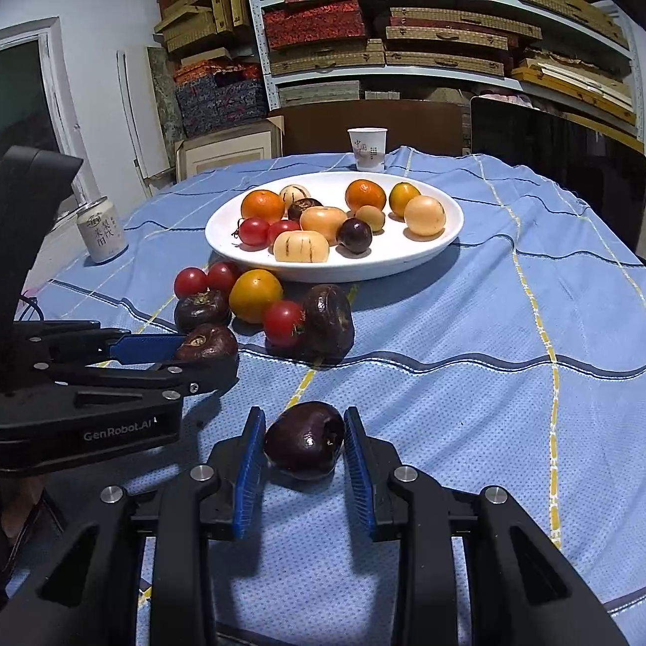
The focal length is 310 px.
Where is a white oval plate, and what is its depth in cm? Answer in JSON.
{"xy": [406, 256], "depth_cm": 19.5}
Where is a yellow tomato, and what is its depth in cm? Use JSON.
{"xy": [257, 288], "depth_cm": 19.9}
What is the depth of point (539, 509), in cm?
9.1
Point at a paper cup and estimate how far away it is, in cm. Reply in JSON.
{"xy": [367, 142], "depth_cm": 46.0}
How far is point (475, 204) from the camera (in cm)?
34.5
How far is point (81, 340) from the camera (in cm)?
13.7
